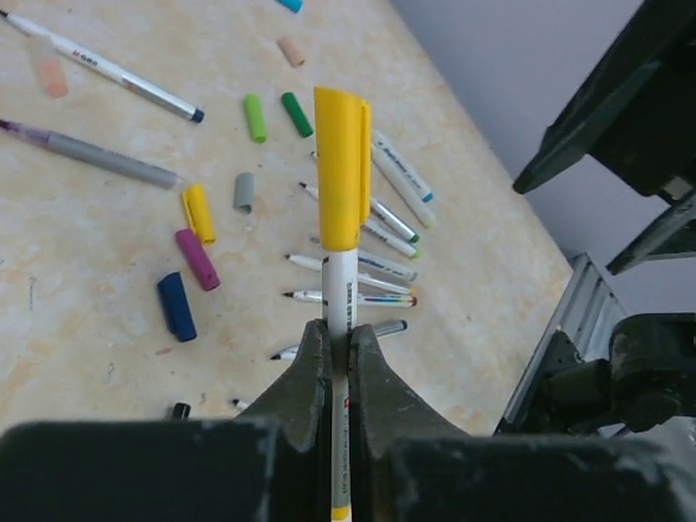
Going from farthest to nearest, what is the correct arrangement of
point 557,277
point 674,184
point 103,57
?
1. point 557,277
2. point 103,57
3. point 674,184

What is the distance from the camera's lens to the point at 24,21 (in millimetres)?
302

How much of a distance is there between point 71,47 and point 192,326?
7.87 inches

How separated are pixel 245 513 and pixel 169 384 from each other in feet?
0.866

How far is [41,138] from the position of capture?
0.910ft

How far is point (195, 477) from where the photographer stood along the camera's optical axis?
0.032m

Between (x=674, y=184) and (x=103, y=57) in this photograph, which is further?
(x=103, y=57)

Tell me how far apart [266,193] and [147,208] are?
0.098 metres

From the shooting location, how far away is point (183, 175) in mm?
337

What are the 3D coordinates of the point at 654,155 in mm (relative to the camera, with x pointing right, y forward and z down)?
(144, 230, -49)

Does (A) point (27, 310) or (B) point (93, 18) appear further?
(B) point (93, 18)

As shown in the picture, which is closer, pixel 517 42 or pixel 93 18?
pixel 93 18

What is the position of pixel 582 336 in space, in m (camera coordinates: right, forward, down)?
(0.300, 0.620, 0.096)

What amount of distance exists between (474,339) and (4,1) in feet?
1.473

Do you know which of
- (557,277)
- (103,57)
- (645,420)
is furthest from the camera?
(557,277)

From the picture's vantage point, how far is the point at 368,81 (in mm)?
553

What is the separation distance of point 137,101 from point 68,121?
54mm

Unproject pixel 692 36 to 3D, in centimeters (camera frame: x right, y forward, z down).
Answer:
(14.6, 20.7, -9.5)

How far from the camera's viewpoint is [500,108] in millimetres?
707

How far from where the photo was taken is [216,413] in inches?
11.06

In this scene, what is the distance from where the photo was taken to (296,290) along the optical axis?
0.358 m

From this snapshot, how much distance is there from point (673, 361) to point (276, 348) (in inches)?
12.50

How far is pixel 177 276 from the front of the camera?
29.0 cm
